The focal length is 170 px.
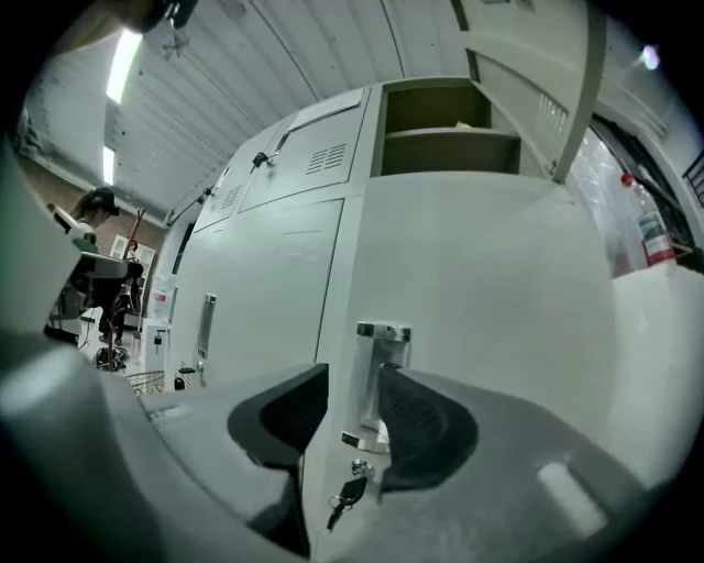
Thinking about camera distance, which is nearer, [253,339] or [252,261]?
[253,339]

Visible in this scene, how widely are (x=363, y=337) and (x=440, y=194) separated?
0.17 m

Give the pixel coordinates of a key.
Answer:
[350,494]

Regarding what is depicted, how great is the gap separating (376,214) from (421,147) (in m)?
0.28

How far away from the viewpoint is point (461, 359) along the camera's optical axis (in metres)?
0.11

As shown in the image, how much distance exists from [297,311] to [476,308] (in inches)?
6.88

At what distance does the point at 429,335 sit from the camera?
12.5 cm

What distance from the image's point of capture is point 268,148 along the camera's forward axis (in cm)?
35.4

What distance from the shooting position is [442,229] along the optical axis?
146mm

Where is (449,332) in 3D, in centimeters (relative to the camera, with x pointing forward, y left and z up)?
(12.0, -7.8, -4.2)

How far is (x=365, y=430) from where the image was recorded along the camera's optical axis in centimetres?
11.7

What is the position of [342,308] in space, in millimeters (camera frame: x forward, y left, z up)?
(161, 11, -27)

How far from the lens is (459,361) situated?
0.11 m

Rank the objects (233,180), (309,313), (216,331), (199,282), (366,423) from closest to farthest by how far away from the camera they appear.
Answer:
(366,423), (309,313), (216,331), (199,282), (233,180)

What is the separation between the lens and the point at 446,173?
160 mm

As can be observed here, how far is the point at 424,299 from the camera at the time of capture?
0.445 feet

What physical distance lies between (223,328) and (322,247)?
0.679 feet

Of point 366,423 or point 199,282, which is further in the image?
point 199,282
